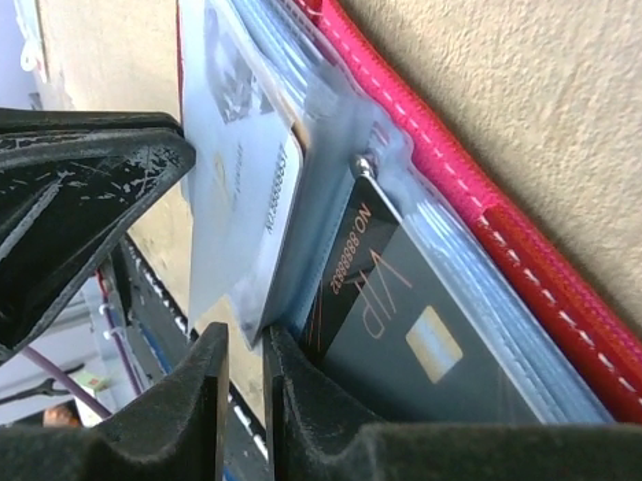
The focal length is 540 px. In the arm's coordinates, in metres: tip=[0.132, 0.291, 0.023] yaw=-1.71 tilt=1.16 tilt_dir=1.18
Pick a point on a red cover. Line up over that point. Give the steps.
Red cover: pixel (638, 391)
Going straight down, the gripper lands at: (244, 332)
Offset right in the picture ≈ 0.081 m
Offset up in the picture ≈ 0.056 m, ignoring height (the point only appears below the landing spot because of the viewpoint)
Picture right, in the arm's axes = (cos(yaw), sin(yaw)) = (cos(-1.71), sin(-1.71)) = (-0.139, -0.990)
Picture up, in the arm's axes = (-sin(yaw), cos(yaw)) = (0.990, -0.139)
Move = offset right * picture right + offset up * picture up = 0.081 * (-0.139, -0.990) + 0.056 * (0.990, -0.139) = (0.044, -0.088) m
New position = tip + move = (0.132, 0.291) + (0.044, -0.088) = (0.176, 0.203) m
Distance to move = sqrt(0.044^2 + (-0.088)^2) = 0.098 m
Lined up before moving (within 0.02 m)? 0.098 >= 0.02, so no
